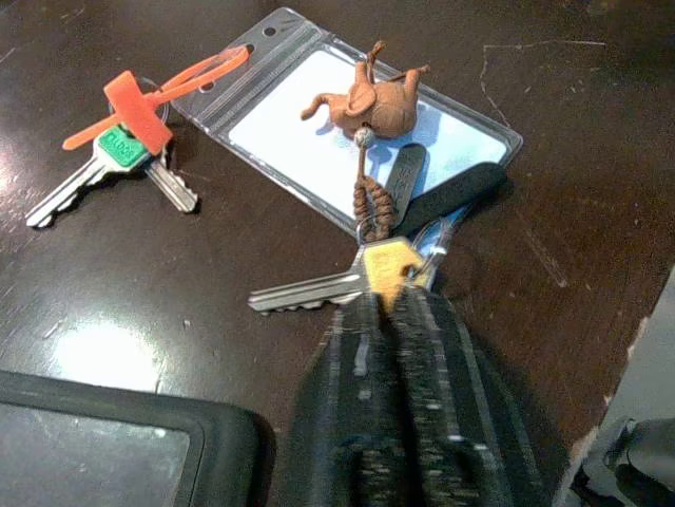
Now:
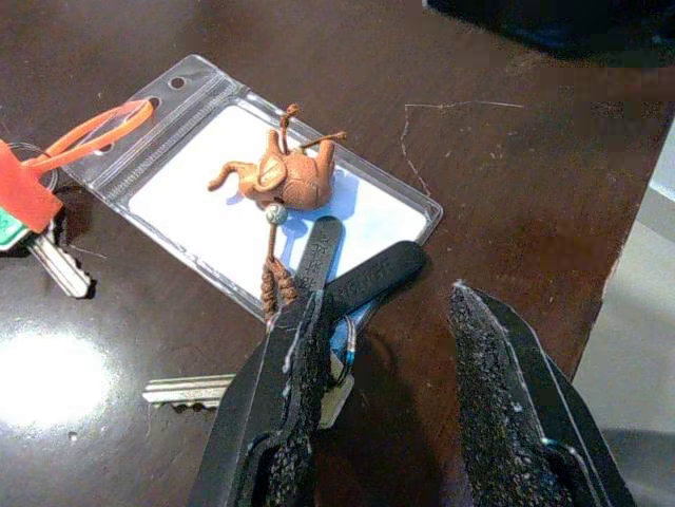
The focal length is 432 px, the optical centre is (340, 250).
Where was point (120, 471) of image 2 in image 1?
[227, 355]
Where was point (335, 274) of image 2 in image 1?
[421, 190]
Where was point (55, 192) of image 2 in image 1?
[166, 125]
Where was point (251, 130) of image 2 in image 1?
[337, 71]
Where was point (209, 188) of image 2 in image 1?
[302, 117]
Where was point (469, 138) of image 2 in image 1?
[549, 75]
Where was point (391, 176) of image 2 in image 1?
[471, 110]
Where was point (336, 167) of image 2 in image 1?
[419, 101]
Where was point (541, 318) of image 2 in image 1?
[626, 238]
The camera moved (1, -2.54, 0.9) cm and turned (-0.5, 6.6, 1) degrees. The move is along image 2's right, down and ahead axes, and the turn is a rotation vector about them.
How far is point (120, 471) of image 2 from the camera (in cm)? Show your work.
Same point in image 1: (227, 355)
Lens distortion: small
With the camera's turn undone = (227, 355) rotated by (0.5, -6.6, -1) degrees = (174, 357)
Parallax in y = 357 - 471 = -114 px
Pixels from centre = 357 - 250 = 107 px
Depth = (focal length * move down - pixels from centre * move ahead) / parallax = (432 * (-2.54) - 107 * 0.9) / (-114) = (-1097.28 - 96.3) / (-114) = -1193.58 / (-114) = 10.5 cm
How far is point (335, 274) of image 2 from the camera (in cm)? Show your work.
Same point in image 1: (421, 190)
Lens distortion: small
With the camera's turn undone = (421, 190) rotated by (0.5, -6.6, -1) degrees = (369, 186)
Parallax in y = 186 - 274 = -88 px
Pixels from centre = 186 - 250 = -64 px
Depth = (focal length * move down - pixels from centre * move ahead) / parallax = (432 * (-2.54) - (-64) * 0.9) / (-88) = (-1097.28 - (-57.6)) / (-88) = -1039.68 / (-88) = 11.8 cm
